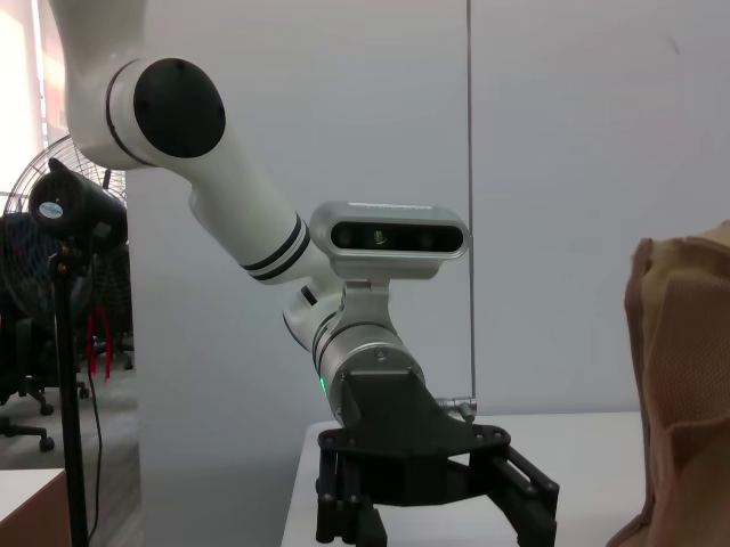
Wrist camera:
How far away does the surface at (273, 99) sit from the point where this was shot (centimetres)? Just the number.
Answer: 77.0
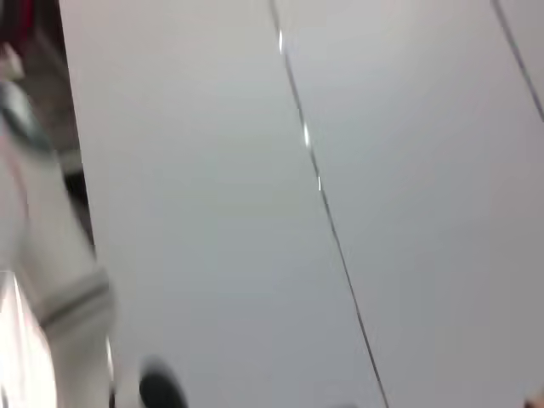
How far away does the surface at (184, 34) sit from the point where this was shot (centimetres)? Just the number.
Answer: 93.3
